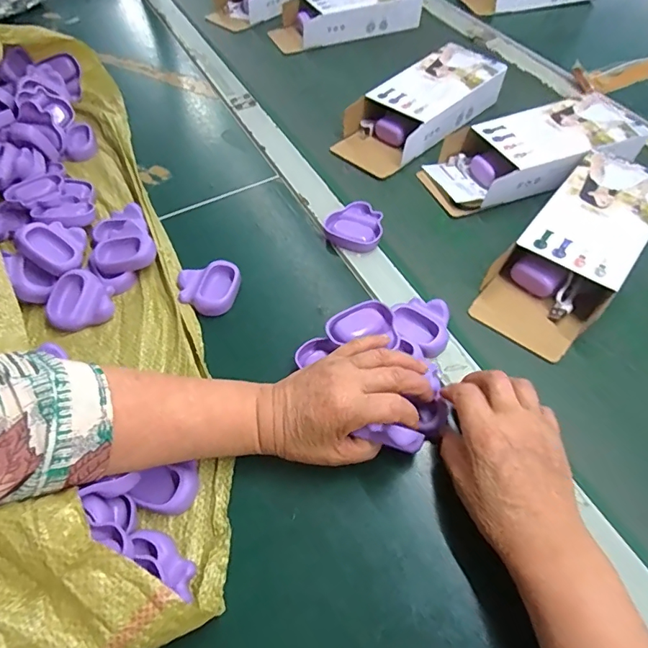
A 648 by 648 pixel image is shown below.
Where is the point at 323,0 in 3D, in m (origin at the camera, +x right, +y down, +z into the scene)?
(-0.001, -0.514, 0.739)

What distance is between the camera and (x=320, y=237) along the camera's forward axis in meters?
0.526

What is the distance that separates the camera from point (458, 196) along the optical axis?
0.542 meters

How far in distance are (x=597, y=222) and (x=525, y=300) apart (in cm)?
10.0

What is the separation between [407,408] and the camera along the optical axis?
33.3cm

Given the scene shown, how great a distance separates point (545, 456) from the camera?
30.8cm

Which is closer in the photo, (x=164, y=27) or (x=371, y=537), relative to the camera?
(x=371, y=537)

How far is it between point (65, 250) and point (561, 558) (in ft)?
1.659

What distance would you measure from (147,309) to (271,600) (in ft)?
0.954

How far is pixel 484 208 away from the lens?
0.531 metres

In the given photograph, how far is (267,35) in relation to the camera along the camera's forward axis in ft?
2.675

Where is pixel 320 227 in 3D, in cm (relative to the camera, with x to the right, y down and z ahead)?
(-0.5, -11.0, 53.3)

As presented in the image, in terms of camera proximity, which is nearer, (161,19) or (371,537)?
(371,537)

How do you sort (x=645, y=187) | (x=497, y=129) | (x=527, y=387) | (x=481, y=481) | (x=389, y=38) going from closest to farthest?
(x=481, y=481) < (x=527, y=387) < (x=645, y=187) < (x=497, y=129) < (x=389, y=38)

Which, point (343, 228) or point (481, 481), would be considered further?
point (343, 228)

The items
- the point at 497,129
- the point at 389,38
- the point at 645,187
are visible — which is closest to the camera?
the point at 645,187

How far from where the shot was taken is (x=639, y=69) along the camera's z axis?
68.8 centimetres

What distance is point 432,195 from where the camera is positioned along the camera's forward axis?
55.9cm

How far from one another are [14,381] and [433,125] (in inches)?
20.37

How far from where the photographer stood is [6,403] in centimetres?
27.5

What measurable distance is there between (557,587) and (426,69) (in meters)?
0.602

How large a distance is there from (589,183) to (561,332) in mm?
168

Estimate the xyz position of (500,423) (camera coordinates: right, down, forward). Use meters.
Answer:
(0.119, 0.067, 0.313)
